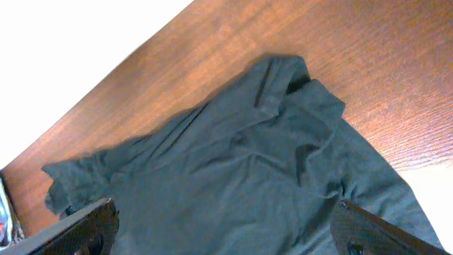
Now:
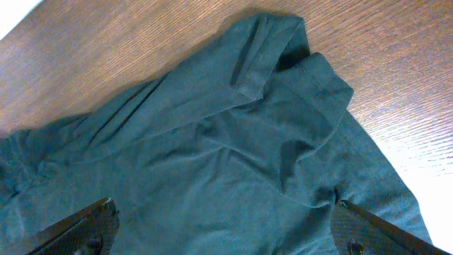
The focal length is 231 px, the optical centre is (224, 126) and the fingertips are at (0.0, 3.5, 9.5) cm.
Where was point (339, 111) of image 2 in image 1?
[335, 119]
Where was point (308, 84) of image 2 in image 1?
[310, 101]
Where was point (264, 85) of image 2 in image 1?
[278, 105]
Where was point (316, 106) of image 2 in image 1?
[318, 116]
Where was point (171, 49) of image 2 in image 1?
[211, 85]
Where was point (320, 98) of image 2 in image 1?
[320, 110]
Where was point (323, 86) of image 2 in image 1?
[321, 101]
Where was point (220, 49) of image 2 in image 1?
[246, 82]
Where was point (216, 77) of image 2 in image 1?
[244, 102]
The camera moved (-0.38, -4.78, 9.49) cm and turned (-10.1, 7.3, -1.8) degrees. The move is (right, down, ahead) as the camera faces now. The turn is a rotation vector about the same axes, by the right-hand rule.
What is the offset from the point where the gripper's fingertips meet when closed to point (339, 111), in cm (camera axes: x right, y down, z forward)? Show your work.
Same point in image 1: (335, 119)
Lens distortion: small
With the camera's turn undone = (335, 119) rotated by (10.1, -7.3, 1.8) degrees = (303, 82)
Parallax in x = 303 - 339 = -36 px
Pixels from centre = 303 - 224 = 79 px
Depth = (focal length * move right - pixels from centre * move ahead) / parallax = (231 * (-0.38) - 79 * 9.49) / (-36) = (-87.78 - 749.71) / (-36) = -837.49 / (-36) = 23.3 cm
Right of the camera = (x - centre x) * depth / focal length = (339 - 224) * 23.3 / 231 = 11.6 cm
Down from the camera = (y - centre y) * depth / focal length = (111 - 126) * 23.3 / 231 = -1.5 cm
Offset = (right, down, depth) - fingertips = (11.6, -1.5, 23.3) - (0.0, 3.5, 9.5) = (11.6, -5.0, 13.8) cm
Between the fingers? no
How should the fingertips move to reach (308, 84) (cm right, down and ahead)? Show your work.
Same point in image 1: (310, 101)
Lens distortion: small
With the camera's turn undone = (310, 101) rotated by (10.1, -7.3, 1.8) degrees = (281, 63)
Parallax in x = 281 - 308 = -27 px
Pixels from centre = 281 - 224 = 57 px
Depth = (focal length * move right - pixels from centre * move ahead) / parallax = (231 * (-0.38) - 57 * 9.49) / (-27) = (-87.78 - 540.93) / (-27) = -628.71 / (-27) = 23.3 cm
Right of the camera = (x - centre x) * depth / focal length = (308 - 224) * 23.3 / 231 = 8.5 cm
Down from the camera = (y - centre y) * depth / focal length = (84 - 126) * 23.3 / 231 = -4.2 cm
Offset = (right, down, depth) - fingertips = (8.5, -4.2, 23.3) - (0.0, 3.5, 9.5) = (8.5, -7.7, 13.8) cm
Between the fingers? no
